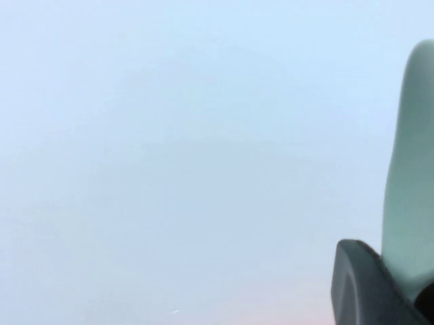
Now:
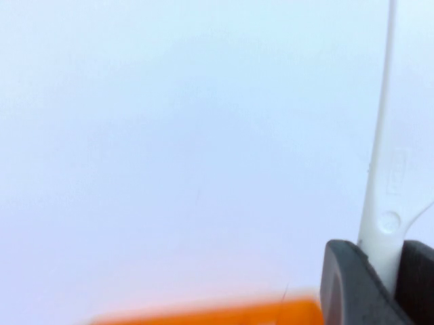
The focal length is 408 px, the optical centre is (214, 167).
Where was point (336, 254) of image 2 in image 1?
on the gripper
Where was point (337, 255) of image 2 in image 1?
on the gripper
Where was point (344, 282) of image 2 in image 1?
on the gripper
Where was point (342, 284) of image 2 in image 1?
on the gripper
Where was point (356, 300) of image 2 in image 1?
on the gripper
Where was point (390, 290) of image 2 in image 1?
on the gripper
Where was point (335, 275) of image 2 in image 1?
on the gripper
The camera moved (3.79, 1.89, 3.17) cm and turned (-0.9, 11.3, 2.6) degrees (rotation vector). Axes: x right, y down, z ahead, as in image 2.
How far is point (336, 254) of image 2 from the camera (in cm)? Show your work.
In image 1: it moves with the camera, so can't triangulate
Estimated depth ≈ 10.2 cm
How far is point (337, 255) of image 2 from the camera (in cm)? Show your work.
In image 1: it moves with the camera, so can't triangulate
Estimated depth ≈ 10.1 cm
